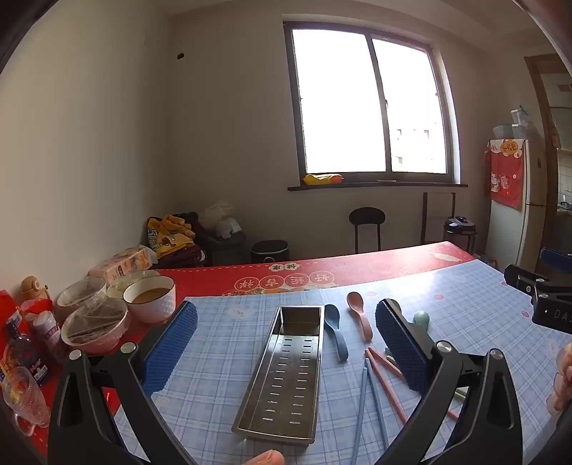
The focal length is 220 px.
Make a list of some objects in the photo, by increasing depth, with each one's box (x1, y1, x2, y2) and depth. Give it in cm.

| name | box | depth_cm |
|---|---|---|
| pink chopstick | [365, 349, 408, 425] | 22.8 |
| metal cutlery tray | [232, 306, 324, 446] | 25.3 |
| white bowl | [123, 275, 176, 323] | 43.1 |
| blue spoon | [324, 304, 349, 362] | 43.5 |
| pink spoon | [347, 292, 373, 342] | 47.3 |
| white bowl | [107, 270, 161, 299] | 54.0 |
| black chair | [175, 211, 247, 266] | 113.0 |
| black chair | [349, 207, 386, 254] | 137.1 |

